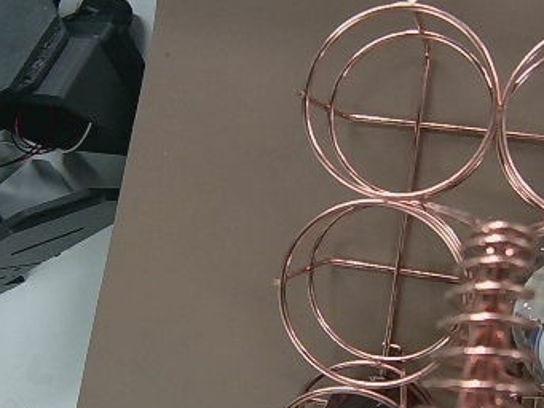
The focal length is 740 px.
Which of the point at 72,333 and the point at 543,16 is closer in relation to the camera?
the point at 543,16

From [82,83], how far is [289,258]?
17.4 cm

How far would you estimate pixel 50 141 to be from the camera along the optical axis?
568mm

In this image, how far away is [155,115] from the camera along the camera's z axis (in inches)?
18.99

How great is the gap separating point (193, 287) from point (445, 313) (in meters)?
0.158

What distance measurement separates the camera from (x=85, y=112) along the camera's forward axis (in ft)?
1.597

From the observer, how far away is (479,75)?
431mm

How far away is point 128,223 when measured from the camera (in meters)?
0.487

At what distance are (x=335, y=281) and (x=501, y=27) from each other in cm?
17.7

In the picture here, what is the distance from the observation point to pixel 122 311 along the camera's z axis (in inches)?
19.20

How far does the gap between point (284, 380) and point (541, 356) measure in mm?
217

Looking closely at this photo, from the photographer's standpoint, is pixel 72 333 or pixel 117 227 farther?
pixel 72 333

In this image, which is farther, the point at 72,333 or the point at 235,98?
the point at 72,333

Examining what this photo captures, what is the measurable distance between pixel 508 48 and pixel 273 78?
14.0 centimetres

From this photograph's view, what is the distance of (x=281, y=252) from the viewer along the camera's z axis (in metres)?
0.461

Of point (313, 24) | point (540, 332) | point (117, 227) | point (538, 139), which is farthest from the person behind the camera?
point (117, 227)

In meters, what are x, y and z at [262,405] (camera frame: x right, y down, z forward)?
(-0.006, 0.127, 0.463)

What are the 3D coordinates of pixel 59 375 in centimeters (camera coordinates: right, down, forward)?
(-18.2, 14.7, 63.7)

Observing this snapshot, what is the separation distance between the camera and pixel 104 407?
0.490 meters

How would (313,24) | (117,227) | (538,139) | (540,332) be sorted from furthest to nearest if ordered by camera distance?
(117,227), (313,24), (538,139), (540,332)

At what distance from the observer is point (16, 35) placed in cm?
49.1

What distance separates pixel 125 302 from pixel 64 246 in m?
0.118

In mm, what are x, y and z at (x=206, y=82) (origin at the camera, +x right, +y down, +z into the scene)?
(-41, -77, 474)
